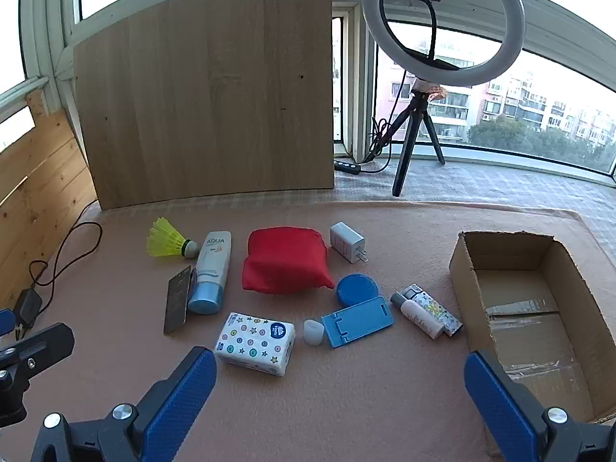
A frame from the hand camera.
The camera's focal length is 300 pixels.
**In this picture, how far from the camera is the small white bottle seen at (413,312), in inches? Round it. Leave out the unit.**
13

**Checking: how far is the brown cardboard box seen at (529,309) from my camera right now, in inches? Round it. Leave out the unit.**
13

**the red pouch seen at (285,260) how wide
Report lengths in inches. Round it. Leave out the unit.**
4

